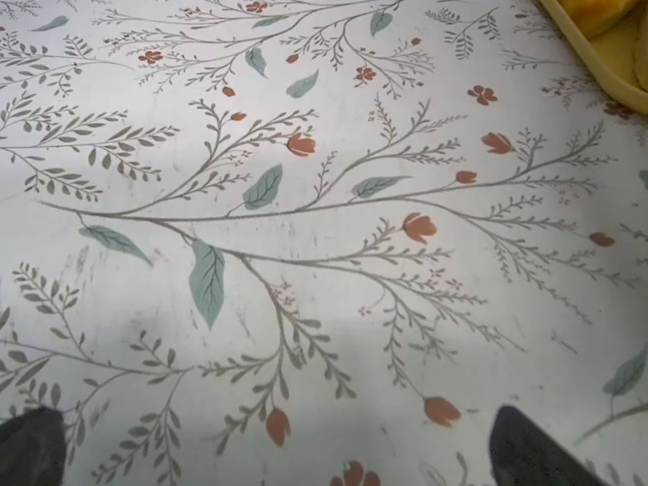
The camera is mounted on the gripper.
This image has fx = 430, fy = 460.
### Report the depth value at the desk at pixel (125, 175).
About 21.0 centimeters.

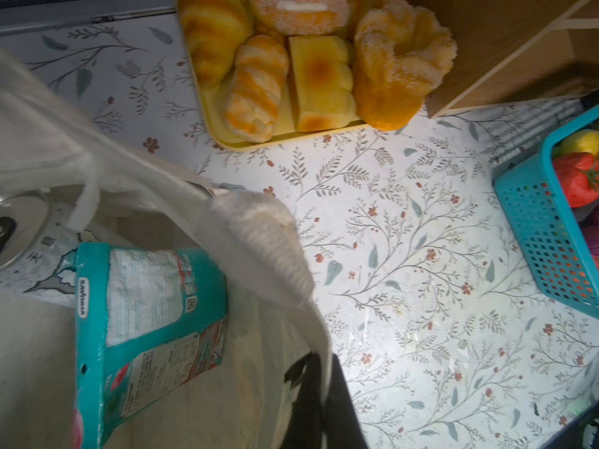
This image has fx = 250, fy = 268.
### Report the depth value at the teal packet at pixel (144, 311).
About 13.3 centimeters.

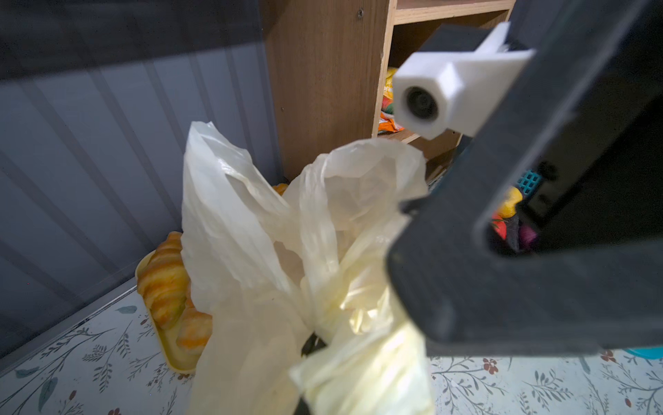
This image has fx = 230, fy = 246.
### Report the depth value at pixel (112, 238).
About 35.9 centimeters.

